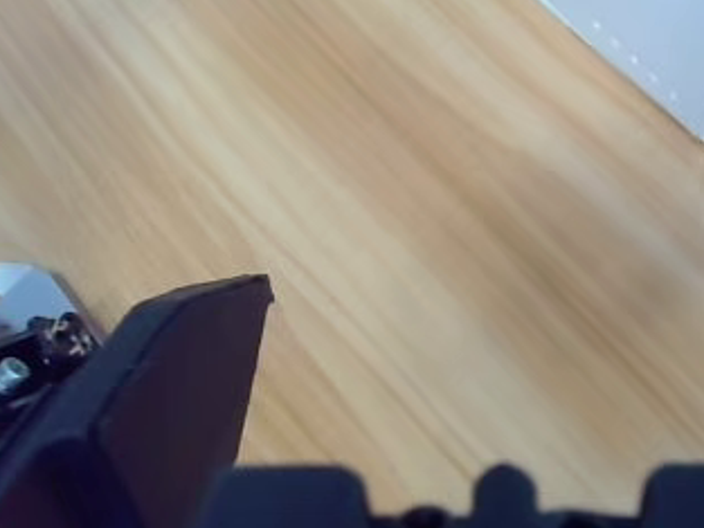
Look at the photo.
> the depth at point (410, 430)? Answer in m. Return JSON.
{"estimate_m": 0.301}
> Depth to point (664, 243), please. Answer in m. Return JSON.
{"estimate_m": 0.276}
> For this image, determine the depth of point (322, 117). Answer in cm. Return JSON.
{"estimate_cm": 35.1}
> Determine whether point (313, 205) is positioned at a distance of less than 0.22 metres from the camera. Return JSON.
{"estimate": false}
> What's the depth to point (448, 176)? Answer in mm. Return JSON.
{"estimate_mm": 320}
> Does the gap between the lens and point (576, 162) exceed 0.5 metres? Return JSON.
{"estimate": false}
